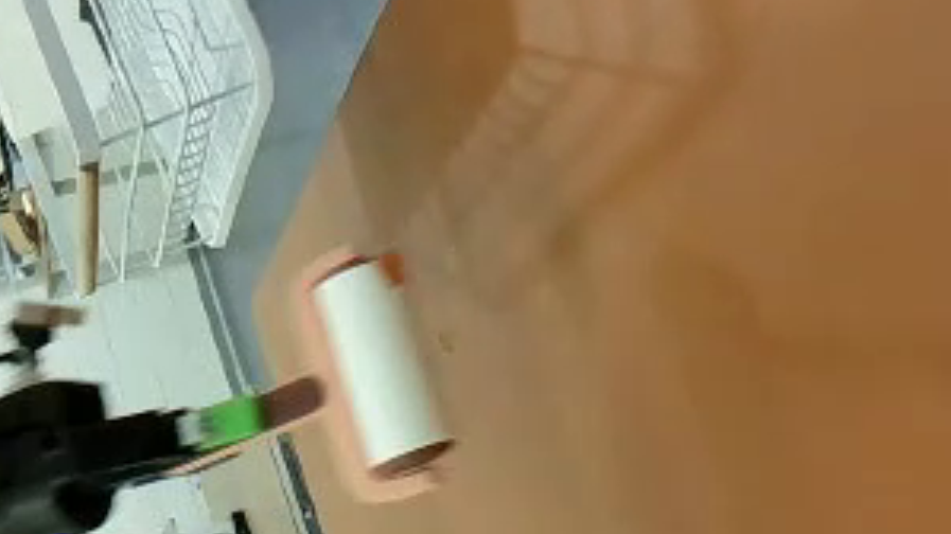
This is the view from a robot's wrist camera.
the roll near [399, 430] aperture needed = 4.4 centimeters
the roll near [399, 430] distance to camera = 59.1 centimeters
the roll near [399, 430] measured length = 11.3 centimeters
